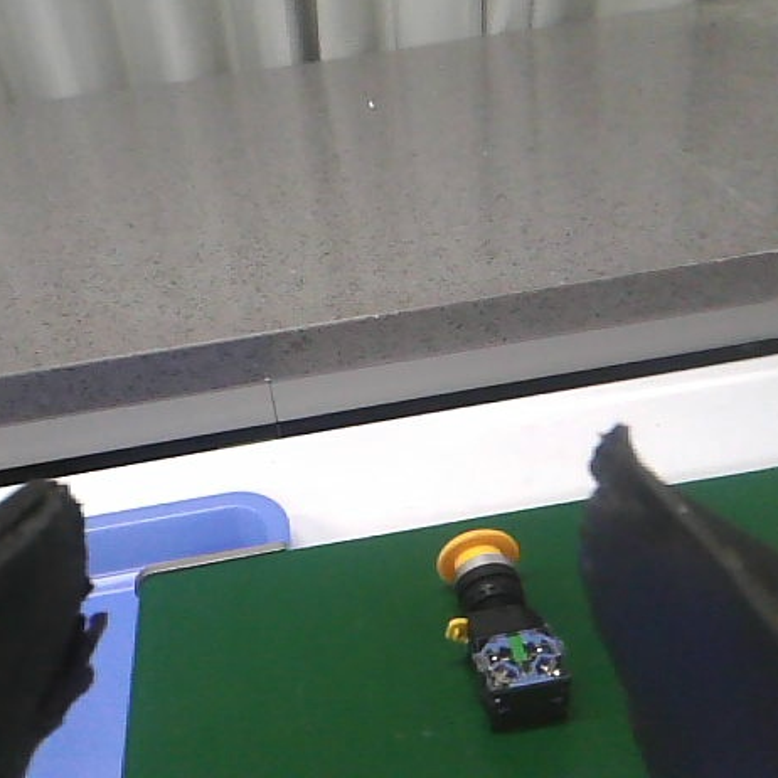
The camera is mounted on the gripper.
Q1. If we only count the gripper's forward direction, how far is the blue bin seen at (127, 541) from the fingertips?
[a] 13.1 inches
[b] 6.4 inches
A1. a

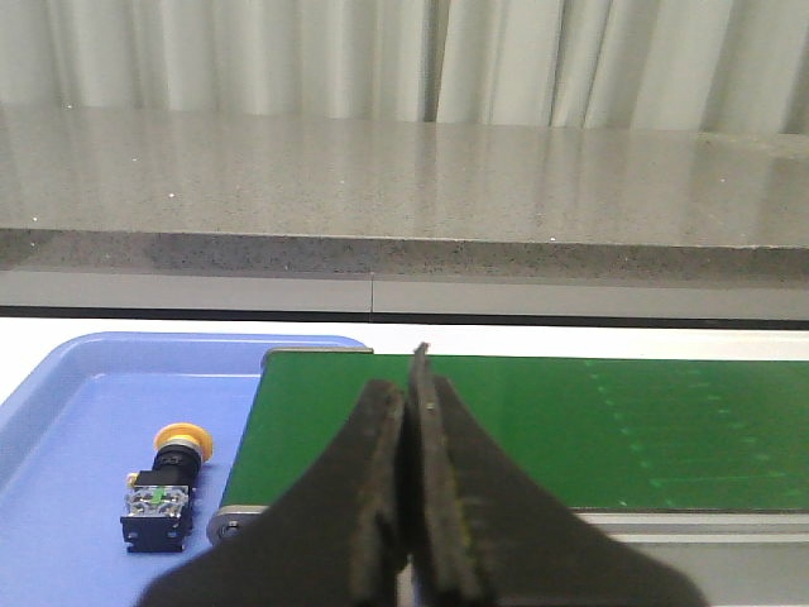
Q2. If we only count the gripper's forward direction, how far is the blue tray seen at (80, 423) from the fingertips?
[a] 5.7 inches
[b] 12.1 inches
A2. b

